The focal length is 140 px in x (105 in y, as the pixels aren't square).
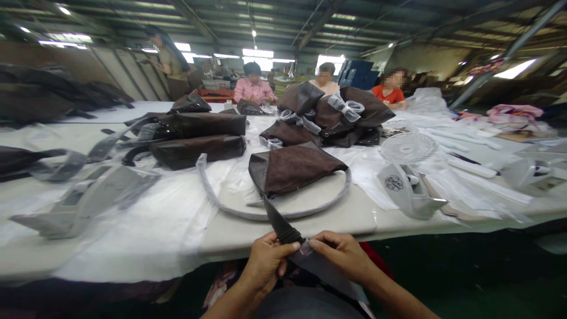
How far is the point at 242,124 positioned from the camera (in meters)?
0.623

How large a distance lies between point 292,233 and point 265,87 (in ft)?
6.130

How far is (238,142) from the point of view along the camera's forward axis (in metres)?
0.564

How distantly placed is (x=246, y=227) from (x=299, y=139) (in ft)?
1.583

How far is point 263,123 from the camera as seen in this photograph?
1033mm

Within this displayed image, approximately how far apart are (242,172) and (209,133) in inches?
10.45

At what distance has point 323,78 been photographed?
4.802 feet

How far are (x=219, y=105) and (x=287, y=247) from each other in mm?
1385

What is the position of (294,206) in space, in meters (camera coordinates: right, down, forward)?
(0.032, 0.191, 0.417)

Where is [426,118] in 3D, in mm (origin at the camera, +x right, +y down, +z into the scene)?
(1321, -485, 1279)

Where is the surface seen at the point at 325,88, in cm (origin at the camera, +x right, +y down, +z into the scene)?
(45.1, -101.6, 152.6)

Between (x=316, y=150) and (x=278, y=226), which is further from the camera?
(x=316, y=150)

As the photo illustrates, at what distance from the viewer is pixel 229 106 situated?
125.7cm

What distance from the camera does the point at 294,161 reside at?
1.481 ft

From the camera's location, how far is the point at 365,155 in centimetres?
68.6

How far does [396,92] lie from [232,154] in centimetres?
213.2

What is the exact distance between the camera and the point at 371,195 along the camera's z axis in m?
0.468

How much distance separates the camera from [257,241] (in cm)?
27.1

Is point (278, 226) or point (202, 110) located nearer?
point (278, 226)

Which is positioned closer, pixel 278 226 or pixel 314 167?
pixel 278 226

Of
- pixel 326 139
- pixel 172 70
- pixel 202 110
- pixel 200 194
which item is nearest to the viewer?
pixel 200 194

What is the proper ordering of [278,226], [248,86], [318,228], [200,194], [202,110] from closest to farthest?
[278,226] < [318,228] < [200,194] < [202,110] < [248,86]

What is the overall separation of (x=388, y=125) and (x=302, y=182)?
86.2 cm
